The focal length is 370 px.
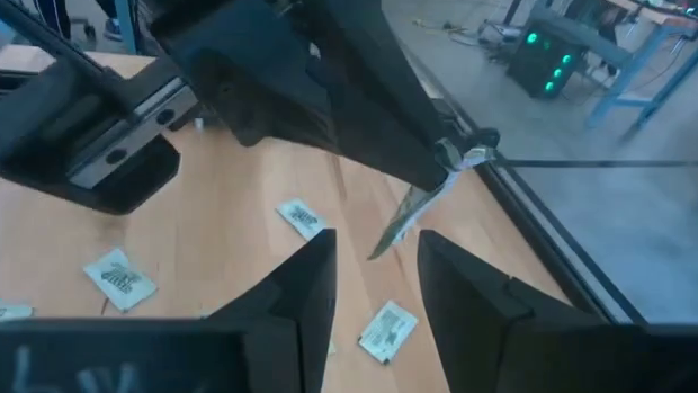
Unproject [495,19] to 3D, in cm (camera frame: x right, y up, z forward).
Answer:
(165.0, 198.8, 408.3)

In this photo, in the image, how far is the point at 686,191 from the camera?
8.666ft

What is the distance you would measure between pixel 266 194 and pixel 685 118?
4.24 m

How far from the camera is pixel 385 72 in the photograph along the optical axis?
0.11 meters

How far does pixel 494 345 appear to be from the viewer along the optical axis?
6.4cm

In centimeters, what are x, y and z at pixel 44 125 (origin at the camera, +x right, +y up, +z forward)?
(-9.1, 2.1, 10.6)

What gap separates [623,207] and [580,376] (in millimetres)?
2874

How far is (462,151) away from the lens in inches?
4.38

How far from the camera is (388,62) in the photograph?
0.11m

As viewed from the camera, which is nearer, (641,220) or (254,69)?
(254,69)

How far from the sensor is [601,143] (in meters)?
2.95

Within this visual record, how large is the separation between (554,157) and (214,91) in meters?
2.96

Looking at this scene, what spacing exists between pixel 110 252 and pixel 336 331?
23.2 cm

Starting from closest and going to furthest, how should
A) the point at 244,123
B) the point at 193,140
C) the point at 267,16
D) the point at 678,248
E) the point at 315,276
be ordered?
the point at 315,276
the point at 267,16
the point at 244,123
the point at 193,140
the point at 678,248

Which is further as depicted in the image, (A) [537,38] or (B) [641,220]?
(A) [537,38]

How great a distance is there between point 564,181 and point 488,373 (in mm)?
2748

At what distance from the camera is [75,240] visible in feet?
1.16

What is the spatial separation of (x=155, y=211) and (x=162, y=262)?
0.07 m

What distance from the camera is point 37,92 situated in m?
0.10

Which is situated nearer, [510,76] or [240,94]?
[240,94]

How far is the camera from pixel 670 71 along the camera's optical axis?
2.96 m

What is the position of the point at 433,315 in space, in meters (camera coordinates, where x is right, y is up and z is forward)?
(0.021, -0.030, 0.092)

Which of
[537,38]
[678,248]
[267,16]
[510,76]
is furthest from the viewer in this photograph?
[510,76]
